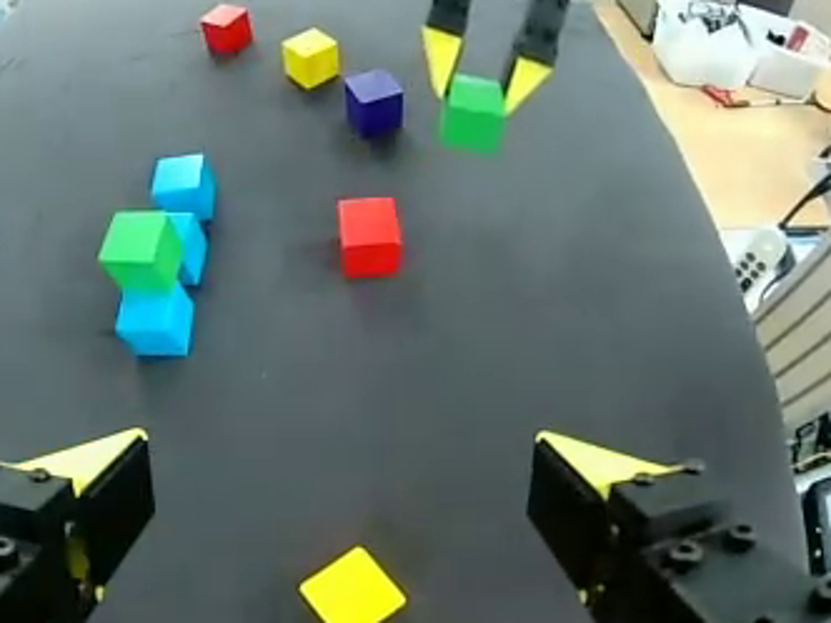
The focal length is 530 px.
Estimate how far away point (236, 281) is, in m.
0.29
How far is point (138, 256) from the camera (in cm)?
23.4
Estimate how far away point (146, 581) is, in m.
0.20
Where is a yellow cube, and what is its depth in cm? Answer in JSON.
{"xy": [351, 594], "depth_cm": 17.2}
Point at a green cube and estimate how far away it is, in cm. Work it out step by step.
Pixel: (141, 251)
Edge pixels: (140, 211), (140, 291)
Span in the image = 291 - 211 = 80 px
Physical span ≈ 3.9 cm
Depth = focal length · physical span / span in the image = 530 · 3.9 / 80 = 25.8 cm
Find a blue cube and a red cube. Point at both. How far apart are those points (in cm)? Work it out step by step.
Blue cube: at (183, 181), depth ≈ 29.8 cm
Red cube: at (369, 223), depth ≈ 27.3 cm
Difference in the image plane ≈ 11.0 cm
Depth difference = 29.8 - 27.3 = 2.5 cm
Total distance = √(difference in the image plane² + depth difference²) = √(11.0² + 2.5²) = 11.3 cm
